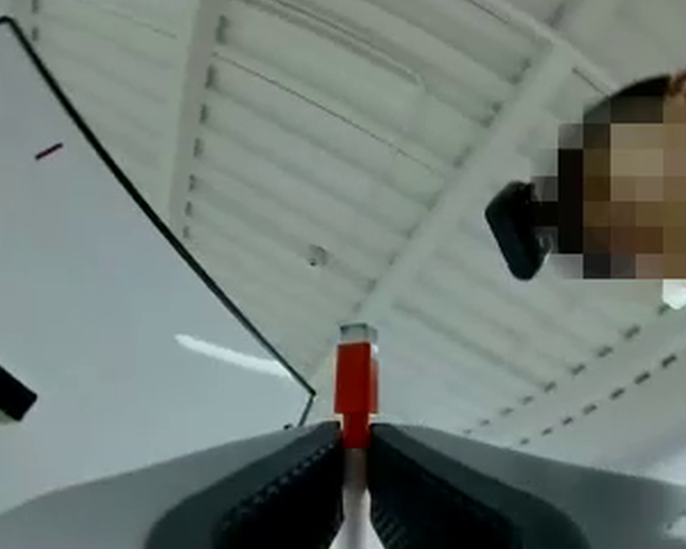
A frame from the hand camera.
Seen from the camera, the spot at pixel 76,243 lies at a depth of 542 millimetres.
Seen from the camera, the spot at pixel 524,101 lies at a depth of 1226 millimetres.
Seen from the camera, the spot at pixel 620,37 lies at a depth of 990 millimetres.
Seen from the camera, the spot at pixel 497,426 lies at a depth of 2960 millimetres.
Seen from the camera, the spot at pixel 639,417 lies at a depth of 2280 millimetres.
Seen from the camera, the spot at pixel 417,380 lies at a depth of 2859 millimetres.
